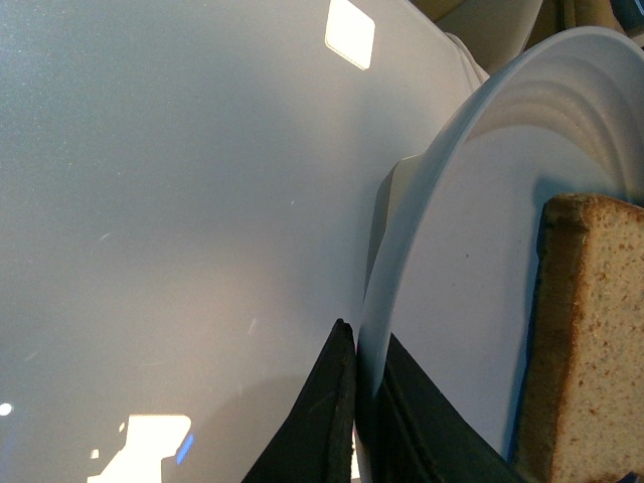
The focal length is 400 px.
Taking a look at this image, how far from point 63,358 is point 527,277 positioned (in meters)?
0.288

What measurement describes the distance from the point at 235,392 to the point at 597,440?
270 mm

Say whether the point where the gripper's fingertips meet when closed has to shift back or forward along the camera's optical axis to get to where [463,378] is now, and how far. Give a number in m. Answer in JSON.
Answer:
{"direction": "forward", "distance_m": 0.032}

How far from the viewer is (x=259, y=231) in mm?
376

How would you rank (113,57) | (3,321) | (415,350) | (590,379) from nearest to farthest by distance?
1. (415,350)
2. (590,379)
3. (3,321)
4. (113,57)

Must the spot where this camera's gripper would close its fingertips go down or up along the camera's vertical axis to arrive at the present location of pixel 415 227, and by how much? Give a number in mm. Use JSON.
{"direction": "up", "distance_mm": 25}

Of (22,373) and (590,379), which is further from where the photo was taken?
(22,373)

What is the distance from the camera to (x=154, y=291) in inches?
12.32

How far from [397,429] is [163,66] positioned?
1.164 ft

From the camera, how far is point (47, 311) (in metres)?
0.268

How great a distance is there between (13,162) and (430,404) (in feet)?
1.008

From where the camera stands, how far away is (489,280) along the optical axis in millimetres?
137

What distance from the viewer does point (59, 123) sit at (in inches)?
11.15

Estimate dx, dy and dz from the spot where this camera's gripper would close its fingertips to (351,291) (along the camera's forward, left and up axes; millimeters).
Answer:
(333, -24, -27)

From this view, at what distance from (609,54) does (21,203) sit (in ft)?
1.068

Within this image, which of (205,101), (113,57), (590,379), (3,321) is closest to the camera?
(590,379)

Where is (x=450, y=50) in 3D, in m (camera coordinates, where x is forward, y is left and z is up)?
(0.605, -0.196, 0.297)

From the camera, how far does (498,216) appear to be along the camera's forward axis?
0.453ft

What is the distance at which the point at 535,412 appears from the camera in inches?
5.82

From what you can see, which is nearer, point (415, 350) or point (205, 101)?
point (415, 350)

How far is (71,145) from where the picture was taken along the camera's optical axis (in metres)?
0.286

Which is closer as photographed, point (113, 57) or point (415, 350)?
point (415, 350)

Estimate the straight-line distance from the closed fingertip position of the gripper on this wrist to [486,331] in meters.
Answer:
0.061

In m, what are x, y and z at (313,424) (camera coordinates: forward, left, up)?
(0.067, 0.001, -0.030)

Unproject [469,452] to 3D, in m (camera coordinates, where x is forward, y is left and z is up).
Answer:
(0.062, -0.023, -0.032)

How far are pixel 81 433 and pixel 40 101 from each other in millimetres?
232

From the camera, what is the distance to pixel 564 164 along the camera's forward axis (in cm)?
15.7
